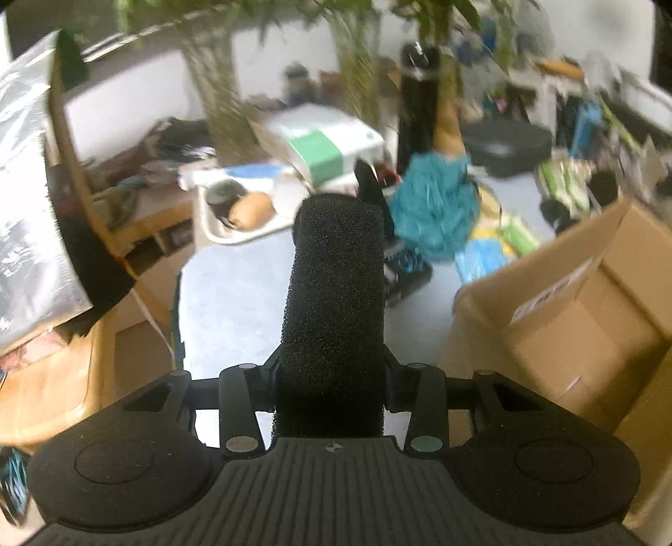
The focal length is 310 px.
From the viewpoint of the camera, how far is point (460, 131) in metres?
0.505

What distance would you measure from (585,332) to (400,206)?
27.9 centimetres

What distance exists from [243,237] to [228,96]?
26.0cm

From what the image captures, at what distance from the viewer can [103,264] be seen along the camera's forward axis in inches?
17.77

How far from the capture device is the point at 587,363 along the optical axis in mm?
258

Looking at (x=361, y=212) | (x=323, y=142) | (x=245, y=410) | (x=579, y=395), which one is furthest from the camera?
(x=323, y=142)

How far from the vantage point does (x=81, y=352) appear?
1.156 feet

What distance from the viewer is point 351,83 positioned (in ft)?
1.623

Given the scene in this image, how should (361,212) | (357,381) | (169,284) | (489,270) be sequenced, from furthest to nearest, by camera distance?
(169,284) > (489,270) > (361,212) > (357,381)

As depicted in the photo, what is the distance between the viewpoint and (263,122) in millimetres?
529

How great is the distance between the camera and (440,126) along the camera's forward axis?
1.676 feet

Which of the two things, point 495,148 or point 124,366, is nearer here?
point 495,148

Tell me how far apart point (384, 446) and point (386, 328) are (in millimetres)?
273

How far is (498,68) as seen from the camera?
583 millimetres

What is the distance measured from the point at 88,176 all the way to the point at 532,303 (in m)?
1.097

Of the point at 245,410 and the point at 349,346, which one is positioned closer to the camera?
the point at 245,410

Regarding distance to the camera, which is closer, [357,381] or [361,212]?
[357,381]

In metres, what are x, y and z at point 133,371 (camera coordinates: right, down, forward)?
(-0.631, 0.289, 0.806)

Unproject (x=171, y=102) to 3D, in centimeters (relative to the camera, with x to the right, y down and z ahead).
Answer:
(-53.3, -58.1, 80.0)

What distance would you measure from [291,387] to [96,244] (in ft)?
1.893

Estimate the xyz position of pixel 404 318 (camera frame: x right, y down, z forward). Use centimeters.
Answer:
(7.8, 4.2, 33.6)

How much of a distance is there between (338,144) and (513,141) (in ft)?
1.072

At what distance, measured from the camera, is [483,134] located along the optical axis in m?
0.488
